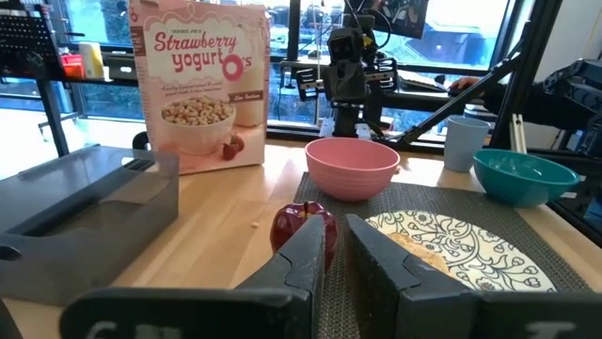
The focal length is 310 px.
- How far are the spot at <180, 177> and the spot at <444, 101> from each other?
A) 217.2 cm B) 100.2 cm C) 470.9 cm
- B)
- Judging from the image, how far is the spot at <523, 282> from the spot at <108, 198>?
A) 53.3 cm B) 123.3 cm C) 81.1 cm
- A)
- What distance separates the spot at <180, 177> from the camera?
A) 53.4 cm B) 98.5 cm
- A)
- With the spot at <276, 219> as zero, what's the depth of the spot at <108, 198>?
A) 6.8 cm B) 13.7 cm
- B)
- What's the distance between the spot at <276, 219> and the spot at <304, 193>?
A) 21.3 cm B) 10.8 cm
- A)
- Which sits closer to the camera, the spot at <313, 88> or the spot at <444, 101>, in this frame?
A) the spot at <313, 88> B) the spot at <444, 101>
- A)
